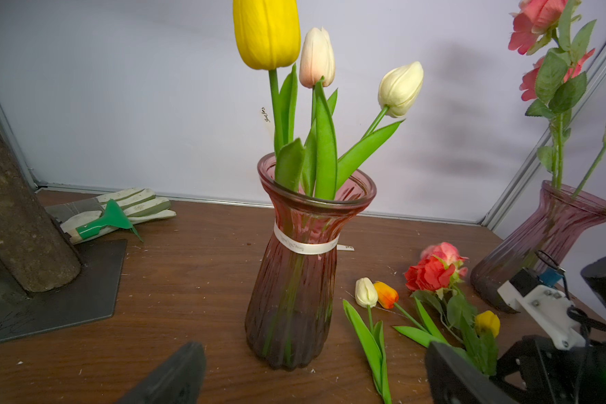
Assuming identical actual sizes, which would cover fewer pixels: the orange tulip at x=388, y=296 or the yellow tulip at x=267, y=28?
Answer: the orange tulip
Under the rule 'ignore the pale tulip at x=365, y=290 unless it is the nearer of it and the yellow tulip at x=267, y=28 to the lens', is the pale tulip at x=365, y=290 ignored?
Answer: yes
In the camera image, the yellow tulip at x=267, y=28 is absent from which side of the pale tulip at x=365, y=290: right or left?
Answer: right
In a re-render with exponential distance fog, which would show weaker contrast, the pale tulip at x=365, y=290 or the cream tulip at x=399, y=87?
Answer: the pale tulip
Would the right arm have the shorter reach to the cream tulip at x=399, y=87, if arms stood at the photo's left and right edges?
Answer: yes
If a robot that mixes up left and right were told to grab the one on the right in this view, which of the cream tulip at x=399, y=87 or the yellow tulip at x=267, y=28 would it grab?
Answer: the yellow tulip
